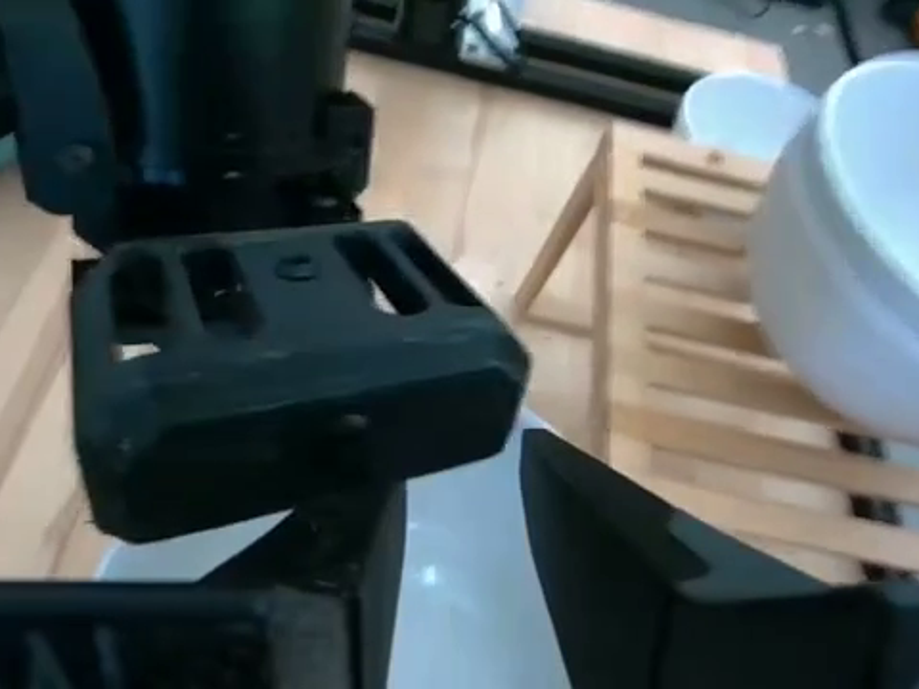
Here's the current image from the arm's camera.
[request] Which way is the white bowl at pixel column 898, row 337 from the fingertips, left or right, and how far?
(a) right by 0.13 metres
(b) left by 0.13 metres
[reply] a
[request] Along the approach direction, how far must the gripper still advance to reach the white bowl at pixel column 898, row 337?
(a) 0.03 metres
(b) 0.11 metres
(c) 0.07 metres
(d) 0.05 metres
[reply] c
